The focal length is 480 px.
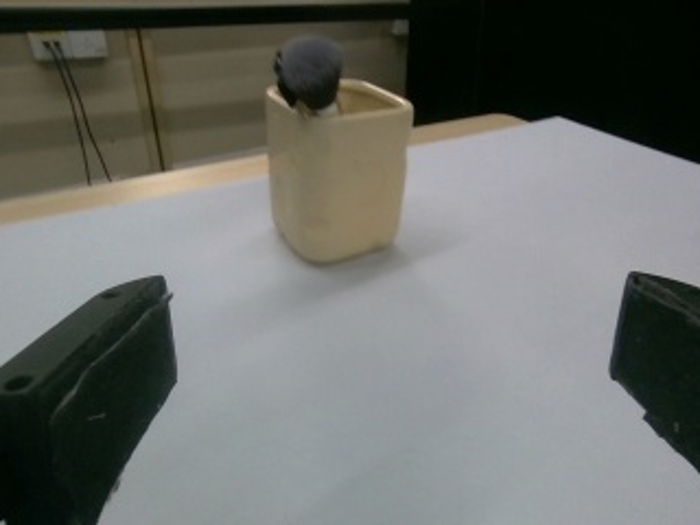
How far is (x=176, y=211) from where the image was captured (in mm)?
399

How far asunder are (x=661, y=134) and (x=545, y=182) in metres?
0.720

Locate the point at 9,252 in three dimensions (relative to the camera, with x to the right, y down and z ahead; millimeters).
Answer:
(-245, -7, 335)

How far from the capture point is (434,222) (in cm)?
40.5

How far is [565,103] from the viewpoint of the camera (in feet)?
3.981

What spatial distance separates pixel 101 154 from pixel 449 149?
1166mm

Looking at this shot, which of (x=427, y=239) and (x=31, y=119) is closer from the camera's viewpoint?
(x=427, y=239)

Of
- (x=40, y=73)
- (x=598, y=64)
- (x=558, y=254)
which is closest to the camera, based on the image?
(x=558, y=254)

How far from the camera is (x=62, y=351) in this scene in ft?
0.211

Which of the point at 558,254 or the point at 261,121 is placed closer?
the point at 558,254

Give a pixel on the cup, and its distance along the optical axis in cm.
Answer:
(340, 178), 29.9 cm

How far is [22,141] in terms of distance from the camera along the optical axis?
3.997 ft

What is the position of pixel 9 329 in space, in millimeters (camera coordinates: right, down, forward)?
(-198, 39, 272)

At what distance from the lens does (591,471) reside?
0.216 m

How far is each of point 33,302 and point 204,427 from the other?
0.154 m

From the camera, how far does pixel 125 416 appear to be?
0.075 m

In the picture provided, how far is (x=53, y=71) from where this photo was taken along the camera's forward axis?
1188 mm

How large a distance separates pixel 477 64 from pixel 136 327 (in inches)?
62.06
